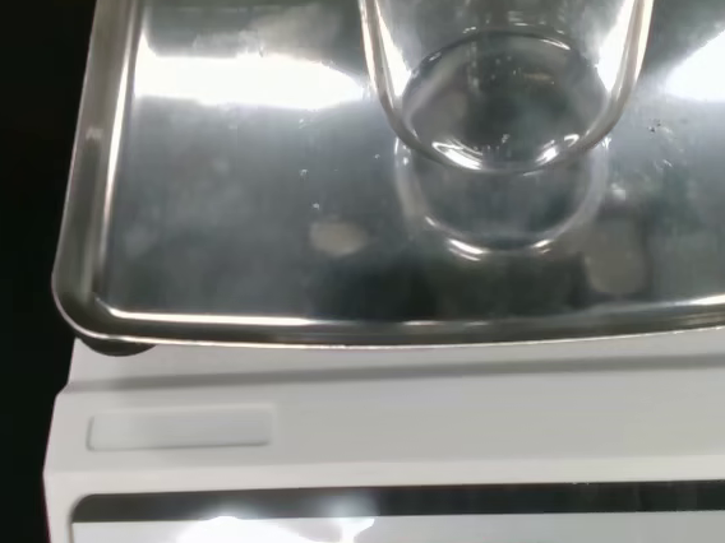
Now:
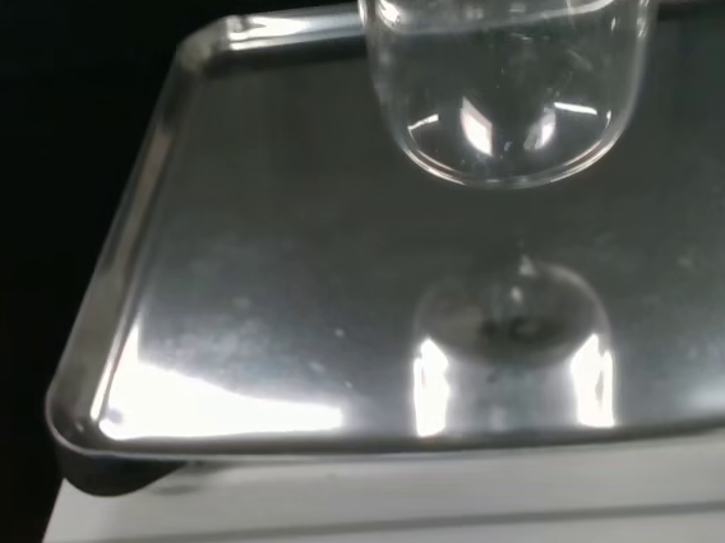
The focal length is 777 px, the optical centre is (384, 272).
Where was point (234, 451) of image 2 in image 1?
[223, 335]
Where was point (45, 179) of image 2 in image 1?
out of view
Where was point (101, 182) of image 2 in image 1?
[65, 1]
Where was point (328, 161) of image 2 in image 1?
out of view
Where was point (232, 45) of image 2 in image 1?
out of view
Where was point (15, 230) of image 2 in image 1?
out of view
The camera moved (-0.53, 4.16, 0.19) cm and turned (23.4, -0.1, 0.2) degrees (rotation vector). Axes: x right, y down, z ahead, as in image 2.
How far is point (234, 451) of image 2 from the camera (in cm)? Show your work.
Same point in image 1: (223, 335)
Lens distortion: small
Without the rotation = (223, 335) rotated by (-23.4, 0.1, -0.2) degrees = (205, 686)
Shift in y = 686 − 451 = 235 px
Pixels from centre = 686 − 272 = 414 px
Depth = (focal length × move down − pixels from centre × move ahead) ÷ shift = (777 × 4.16 − 414 × 0.19) ÷ 235 = (3232.32 − 78.66) ÷ 235 = 3153.66 ÷ 235 = 13.4 cm
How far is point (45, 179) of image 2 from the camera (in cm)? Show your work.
Same point in image 1: out of view, so can't triangulate
Depth by eye ≈ 22.1 cm
